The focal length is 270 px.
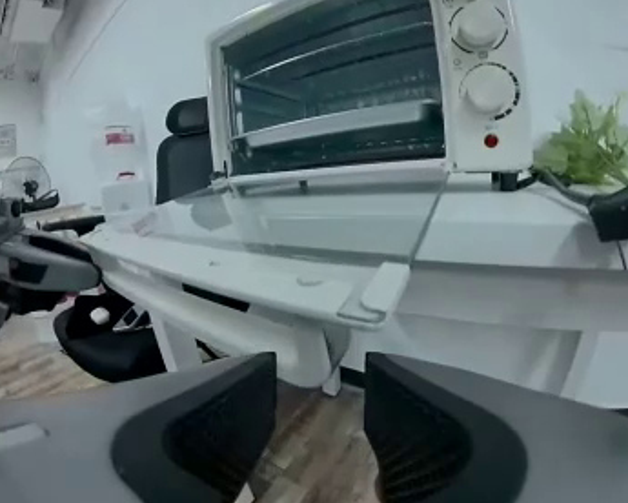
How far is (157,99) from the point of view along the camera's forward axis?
3.983 feet

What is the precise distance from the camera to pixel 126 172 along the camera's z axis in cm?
133.9

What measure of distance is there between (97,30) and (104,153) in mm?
1526

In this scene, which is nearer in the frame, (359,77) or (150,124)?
(359,77)

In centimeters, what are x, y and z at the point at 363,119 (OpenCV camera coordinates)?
(5.5, -14.8, 28.4)

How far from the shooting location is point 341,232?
169 millimetres

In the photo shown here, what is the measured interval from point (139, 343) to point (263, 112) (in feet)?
1.853

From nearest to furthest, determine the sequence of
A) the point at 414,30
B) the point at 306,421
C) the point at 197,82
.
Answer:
the point at 414,30
the point at 306,421
the point at 197,82

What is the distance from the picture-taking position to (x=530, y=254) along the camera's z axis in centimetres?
11.1

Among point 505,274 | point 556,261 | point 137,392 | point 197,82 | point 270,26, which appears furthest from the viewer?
point 197,82

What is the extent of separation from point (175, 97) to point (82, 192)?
1.866 m

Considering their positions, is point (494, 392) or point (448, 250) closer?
point (494, 392)

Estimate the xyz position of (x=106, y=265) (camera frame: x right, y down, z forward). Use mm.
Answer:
(-204, 18, 239)

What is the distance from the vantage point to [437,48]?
203 millimetres

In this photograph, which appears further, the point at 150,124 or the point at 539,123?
the point at 150,124

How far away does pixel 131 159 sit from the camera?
1.346m

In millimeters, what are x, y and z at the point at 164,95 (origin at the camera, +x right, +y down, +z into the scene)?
(-771, -771, 1173)

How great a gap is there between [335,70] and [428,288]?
19.09 inches

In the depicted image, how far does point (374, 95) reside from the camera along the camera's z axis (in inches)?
18.57

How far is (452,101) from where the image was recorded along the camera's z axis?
211 millimetres

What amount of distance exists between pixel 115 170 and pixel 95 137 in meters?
0.210

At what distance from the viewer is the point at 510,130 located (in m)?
0.192

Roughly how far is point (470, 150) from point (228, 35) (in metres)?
0.372
